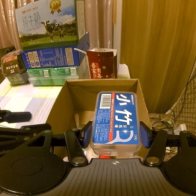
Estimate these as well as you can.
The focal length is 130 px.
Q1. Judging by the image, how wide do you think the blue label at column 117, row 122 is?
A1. 4.4 cm

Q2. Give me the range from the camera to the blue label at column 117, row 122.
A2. 12.8 cm

